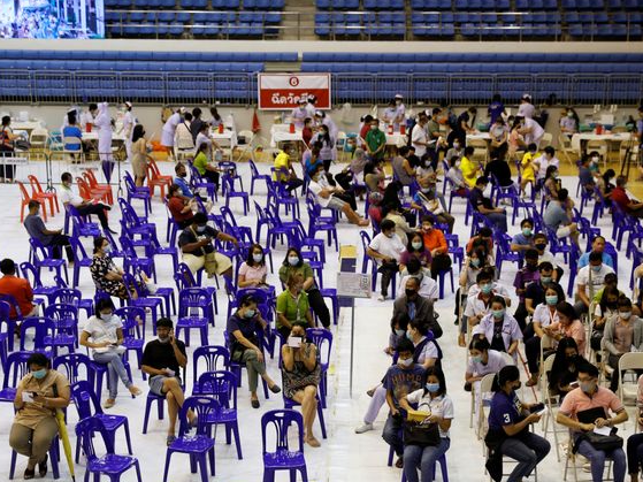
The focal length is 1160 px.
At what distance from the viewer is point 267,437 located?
12.4 metres

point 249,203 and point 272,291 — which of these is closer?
point 272,291

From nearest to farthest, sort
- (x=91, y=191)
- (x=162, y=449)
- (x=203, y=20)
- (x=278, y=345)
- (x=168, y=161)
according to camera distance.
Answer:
(x=162, y=449)
(x=278, y=345)
(x=91, y=191)
(x=168, y=161)
(x=203, y=20)

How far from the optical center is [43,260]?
57.8 feet

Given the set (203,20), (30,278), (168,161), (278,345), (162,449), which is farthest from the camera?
(203,20)

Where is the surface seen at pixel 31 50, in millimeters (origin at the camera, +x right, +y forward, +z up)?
(-8069, 32622, 5320)

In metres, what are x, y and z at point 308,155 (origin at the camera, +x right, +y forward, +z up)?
(-0.25, 22.61, 1.65)

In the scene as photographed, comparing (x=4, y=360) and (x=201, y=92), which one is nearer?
(x=4, y=360)

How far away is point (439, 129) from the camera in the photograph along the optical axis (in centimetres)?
2845

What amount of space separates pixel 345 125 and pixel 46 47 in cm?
893

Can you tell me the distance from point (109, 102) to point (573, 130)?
12180 millimetres

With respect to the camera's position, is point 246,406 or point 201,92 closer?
point 246,406

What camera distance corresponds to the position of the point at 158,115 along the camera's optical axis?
1212 inches

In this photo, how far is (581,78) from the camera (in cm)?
3064

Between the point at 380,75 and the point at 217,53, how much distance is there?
4743mm

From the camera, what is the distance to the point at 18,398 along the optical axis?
11.4 metres

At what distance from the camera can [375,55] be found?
31895mm

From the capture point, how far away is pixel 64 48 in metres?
32.7

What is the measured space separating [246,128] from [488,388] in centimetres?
1950

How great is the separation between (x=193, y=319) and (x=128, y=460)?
3.94 meters

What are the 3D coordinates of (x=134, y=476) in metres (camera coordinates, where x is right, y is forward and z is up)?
(-1.84, 11.55, -2.32)

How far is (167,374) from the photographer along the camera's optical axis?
1237 centimetres

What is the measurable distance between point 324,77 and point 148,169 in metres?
5.74
